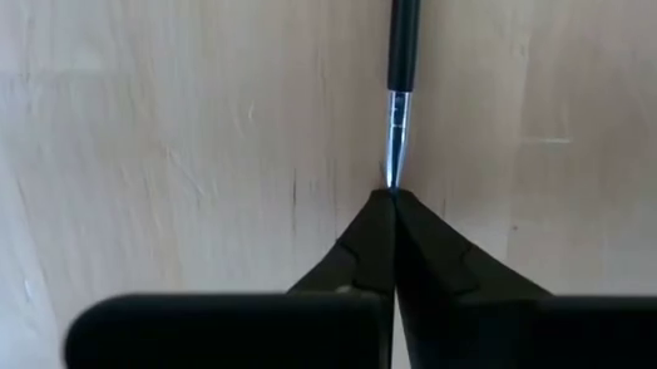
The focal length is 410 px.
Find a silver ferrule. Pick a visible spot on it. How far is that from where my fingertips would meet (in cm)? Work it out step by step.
Where the fingertips would meet: pixel (396, 210), depth ≈ 10.9 cm
Silver ferrule: pixel (399, 98), depth ≈ 7.9 cm
Ahead = object depth − fingertip depth = 7.9 − 10.9 = -3.0 cm
Right of the fingertips ≈ -0.2 cm
Down from the fingertips ≈ -2.7 cm
Distance = √(ahead² + right² + down²) = √((-3.0)² + (-0.2)² + (-2.7)²) = 4.0 cm
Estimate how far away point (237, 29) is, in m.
0.080
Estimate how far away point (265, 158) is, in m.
0.086
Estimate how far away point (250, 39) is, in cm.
8.0
